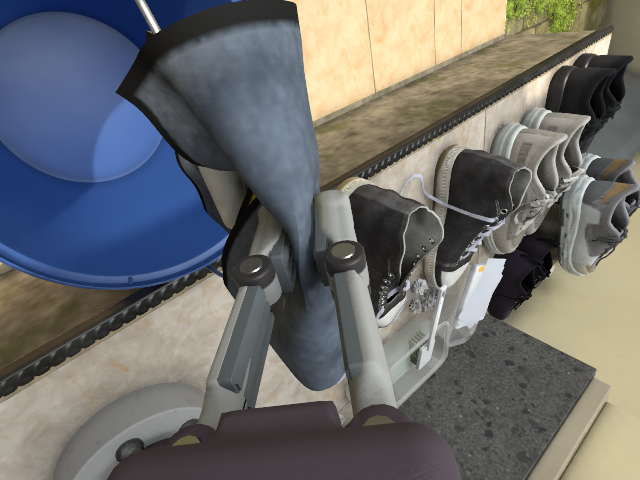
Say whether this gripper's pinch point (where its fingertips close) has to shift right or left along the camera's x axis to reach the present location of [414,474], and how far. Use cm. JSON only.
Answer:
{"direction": "right", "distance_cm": 1.7}

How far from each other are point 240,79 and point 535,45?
42.22 inches

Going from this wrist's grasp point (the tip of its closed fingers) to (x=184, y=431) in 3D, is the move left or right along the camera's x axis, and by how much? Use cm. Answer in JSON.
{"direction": "left", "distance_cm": 2.0}

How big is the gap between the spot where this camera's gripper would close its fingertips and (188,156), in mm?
56

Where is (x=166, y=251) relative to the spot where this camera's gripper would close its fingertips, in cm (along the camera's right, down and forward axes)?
(-15.2, 1.3, 25.2)

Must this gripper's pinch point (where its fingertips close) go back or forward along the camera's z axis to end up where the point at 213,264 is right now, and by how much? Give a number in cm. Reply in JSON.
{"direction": "forward", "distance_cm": 27.9}

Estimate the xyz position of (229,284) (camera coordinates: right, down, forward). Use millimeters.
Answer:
(-46, 23, 189)

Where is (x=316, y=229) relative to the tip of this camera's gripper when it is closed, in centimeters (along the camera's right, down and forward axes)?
(0.4, -0.2, -1.1)

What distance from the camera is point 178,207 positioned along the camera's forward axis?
446 millimetres

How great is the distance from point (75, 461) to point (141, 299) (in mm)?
158

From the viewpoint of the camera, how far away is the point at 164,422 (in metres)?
0.380

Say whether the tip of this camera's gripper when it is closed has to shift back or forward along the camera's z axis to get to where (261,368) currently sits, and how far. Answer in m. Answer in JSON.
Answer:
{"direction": "back", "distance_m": 0.036}

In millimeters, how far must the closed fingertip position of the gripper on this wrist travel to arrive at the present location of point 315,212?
9

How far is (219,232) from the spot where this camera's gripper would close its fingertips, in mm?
283

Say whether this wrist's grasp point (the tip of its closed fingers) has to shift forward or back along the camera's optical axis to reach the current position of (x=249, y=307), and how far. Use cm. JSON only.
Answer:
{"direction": "back", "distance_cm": 3.5}

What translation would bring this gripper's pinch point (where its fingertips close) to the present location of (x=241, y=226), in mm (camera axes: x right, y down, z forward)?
(-31, -5, 41)

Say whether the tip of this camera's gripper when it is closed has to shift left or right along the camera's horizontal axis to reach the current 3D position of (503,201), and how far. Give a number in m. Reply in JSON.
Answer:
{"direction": "right", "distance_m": 0.277}

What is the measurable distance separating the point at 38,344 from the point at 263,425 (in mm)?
402

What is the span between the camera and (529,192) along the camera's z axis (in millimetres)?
691

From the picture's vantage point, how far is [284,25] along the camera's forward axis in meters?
0.100
